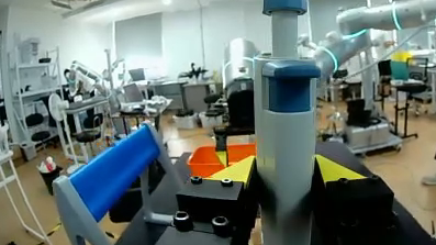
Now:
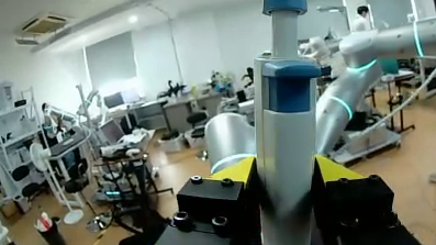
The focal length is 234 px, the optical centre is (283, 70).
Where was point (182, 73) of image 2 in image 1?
[206, 58]
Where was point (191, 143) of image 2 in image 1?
[204, 123]
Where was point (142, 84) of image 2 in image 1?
[165, 63]
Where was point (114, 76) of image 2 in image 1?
[140, 52]
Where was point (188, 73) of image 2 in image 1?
[211, 59]
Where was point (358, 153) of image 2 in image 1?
[359, 149]
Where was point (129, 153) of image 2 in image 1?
[146, 111]
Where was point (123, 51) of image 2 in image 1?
[152, 30]
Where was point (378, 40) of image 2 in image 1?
[365, 14]
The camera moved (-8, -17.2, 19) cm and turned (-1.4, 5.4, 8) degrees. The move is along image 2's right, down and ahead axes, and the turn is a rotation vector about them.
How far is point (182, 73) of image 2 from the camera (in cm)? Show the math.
In image 1: (206, 58)
Lens distortion: too large to triangulate
Estimated depth ≈ 499.2 cm
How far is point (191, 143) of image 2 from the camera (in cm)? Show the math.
In image 1: (204, 123)
Lens distortion: too large to triangulate
Estimated depth ≈ 339.6 cm
